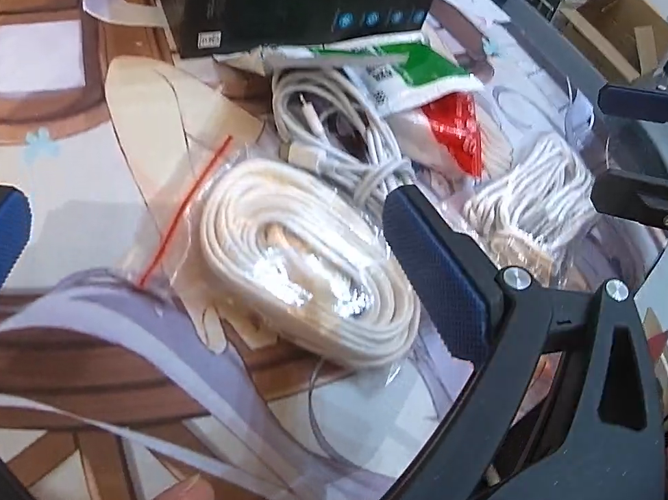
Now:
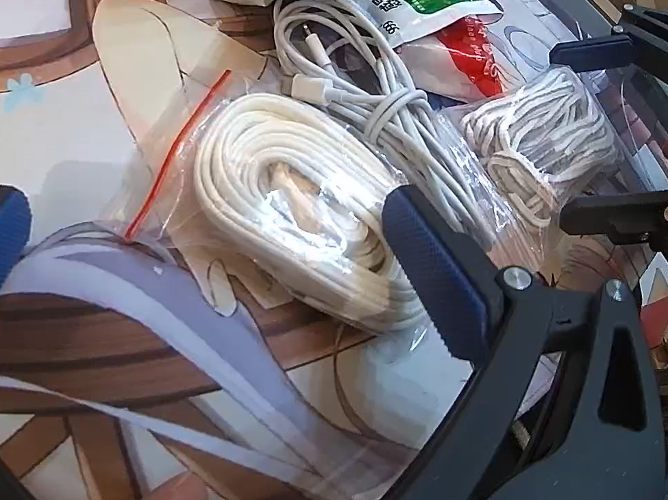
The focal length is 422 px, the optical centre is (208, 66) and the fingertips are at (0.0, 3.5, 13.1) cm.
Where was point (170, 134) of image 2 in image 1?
[178, 195]
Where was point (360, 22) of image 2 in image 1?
[352, 95]
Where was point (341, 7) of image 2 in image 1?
[335, 80]
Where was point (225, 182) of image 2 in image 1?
[226, 239]
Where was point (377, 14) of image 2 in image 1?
[369, 83]
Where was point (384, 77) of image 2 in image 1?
[372, 146]
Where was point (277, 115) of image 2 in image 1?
[274, 180]
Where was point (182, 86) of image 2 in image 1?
[187, 149]
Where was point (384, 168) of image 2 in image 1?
[369, 230]
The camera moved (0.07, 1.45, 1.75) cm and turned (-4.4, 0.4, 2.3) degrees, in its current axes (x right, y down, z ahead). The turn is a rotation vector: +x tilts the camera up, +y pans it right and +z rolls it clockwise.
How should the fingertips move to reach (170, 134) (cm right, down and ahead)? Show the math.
In image 1: (178, 195)
Lens distortion: too large to triangulate
Depth ≈ 15.4 cm
Right of the camera = (x − centre x) × depth / focal length = (170 − 208) × 15.4 / 422 = -1.4 cm
Down from the camera = (y − centre y) × depth / focal length = (134 − 66) × 15.4 / 422 = 2.5 cm
Offset = (right, down, depth) − fingertips = (-1.4, 2.5, 15.4) − (0.0, 3.5, 13.1) = (-1.4, -1.0, 2.3) cm
Between the fingers? no
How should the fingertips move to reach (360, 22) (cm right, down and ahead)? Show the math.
In image 1: (352, 95)
Lens distortion: too large to triangulate
Depth ≈ 16.6 cm
Right of the camera ≈ 6.3 cm
Down from the camera ≈ -1.8 cm
Offset = (right, down, depth) − fingertips = (6.3, -1.8, 16.6) − (0.0, 3.5, 13.1) = (6.3, -5.3, 3.5) cm
Between the fingers? no
